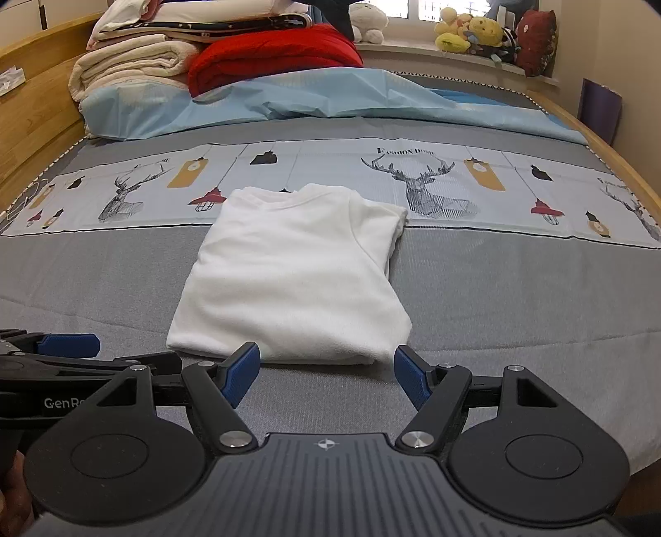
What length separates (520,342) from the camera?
29.0cm

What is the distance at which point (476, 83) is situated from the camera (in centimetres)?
109.5

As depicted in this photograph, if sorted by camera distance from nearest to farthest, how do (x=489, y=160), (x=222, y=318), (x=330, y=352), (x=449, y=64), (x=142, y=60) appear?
(x=330, y=352) → (x=222, y=318) → (x=489, y=160) → (x=142, y=60) → (x=449, y=64)

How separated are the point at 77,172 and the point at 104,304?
0.715 meters

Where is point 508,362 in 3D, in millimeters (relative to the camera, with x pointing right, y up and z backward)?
(188, -89, -276)

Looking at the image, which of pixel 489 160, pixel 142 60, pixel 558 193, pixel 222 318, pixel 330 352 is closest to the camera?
pixel 330 352

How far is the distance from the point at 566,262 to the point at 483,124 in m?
0.545

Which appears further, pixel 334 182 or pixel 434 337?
pixel 334 182

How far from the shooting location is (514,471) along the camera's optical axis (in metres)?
0.043

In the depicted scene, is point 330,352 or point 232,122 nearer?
point 330,352

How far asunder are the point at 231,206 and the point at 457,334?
13.24 inches

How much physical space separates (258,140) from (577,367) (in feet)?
2.490

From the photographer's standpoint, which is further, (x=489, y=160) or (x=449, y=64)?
(x=449, y=64)

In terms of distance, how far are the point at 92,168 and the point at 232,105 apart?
0.492 metres

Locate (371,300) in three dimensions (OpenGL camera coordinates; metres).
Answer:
(0.040, -0.021, -0.285)

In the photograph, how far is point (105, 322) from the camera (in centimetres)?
33.5

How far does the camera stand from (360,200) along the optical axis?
1.280 feet

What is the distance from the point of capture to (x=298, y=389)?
276mm

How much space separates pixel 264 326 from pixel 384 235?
0.172 meters

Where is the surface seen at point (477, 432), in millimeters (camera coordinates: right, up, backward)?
(33, -34, -56)

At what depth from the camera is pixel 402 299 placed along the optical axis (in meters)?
0.343

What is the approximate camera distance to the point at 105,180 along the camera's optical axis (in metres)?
0.638

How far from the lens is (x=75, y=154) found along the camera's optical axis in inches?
33.02
